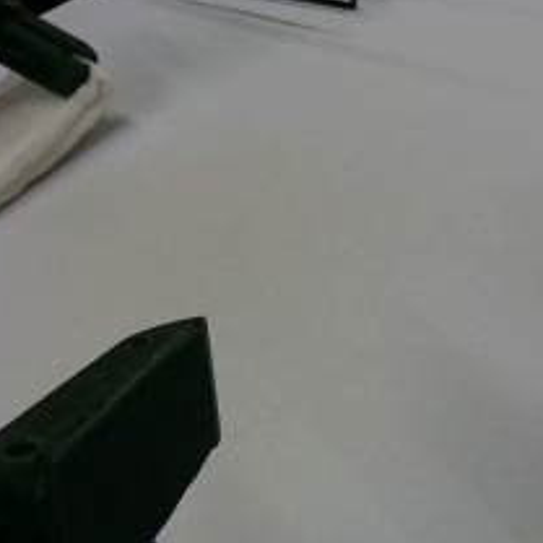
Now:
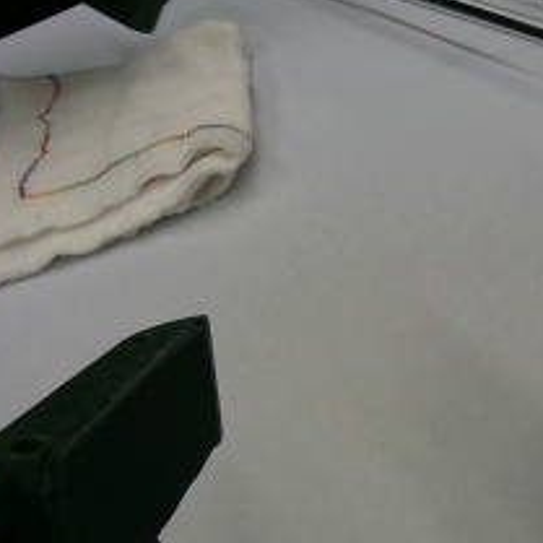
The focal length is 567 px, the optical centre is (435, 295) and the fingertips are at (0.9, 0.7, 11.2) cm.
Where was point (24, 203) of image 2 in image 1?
out of view
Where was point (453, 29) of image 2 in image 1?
[271, 10]
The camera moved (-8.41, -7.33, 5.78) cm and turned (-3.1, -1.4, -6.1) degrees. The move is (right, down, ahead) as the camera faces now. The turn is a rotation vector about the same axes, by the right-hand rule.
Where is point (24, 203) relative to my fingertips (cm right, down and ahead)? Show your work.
In image 1: out of view, so can't triangulate
Estimated depth ≈ 24.9 cm
Right of the camera ≈ -18.2 cm
Down from the camera ≈ -4.1 cm
From the fingertips = (right, down, depth) - fingertips = (-18.2, -4.1, 24.9) - (0.9, 0.7, 11.2) = (-19.1, -4.8, 13.7) cm
Between the fingers? no
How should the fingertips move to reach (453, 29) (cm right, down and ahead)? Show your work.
In image 1: (271, 10)
Lens distortion: small
Corrected for the turn = (271, 10) rotated by (3.1, 1.4, 6.1) degrees = (315, -43)
Disparity in x = 315 - 453 = -138 px
Pixels from centre = 315 - 435 = -120 px
Depth = (focal length · move right - pixels from centre · move ahead) / disparity = (567 · (-8.41) - (-120) · 5.78) / (-138) = (-4768.47 - (-693.6)) / (-138) = -4074.87 / (-138) = 29.5 cm
Right of the camera = (x - centre x) · depth / focal length = (453 - 435) · 29.5 / 567 = 0.9 cm
Down from the camera = (y - centre y) · depth / focal length = (29 - 295) · 29.5 / 567 = -13.8 cm
From the fingertips = (right, down, depth) - fingertips = (0.9, -13.8, 29.5) - (0.9, 0.7, 11.2) = (0.0, -14.5, 18.3) cm
Between the fingers? no
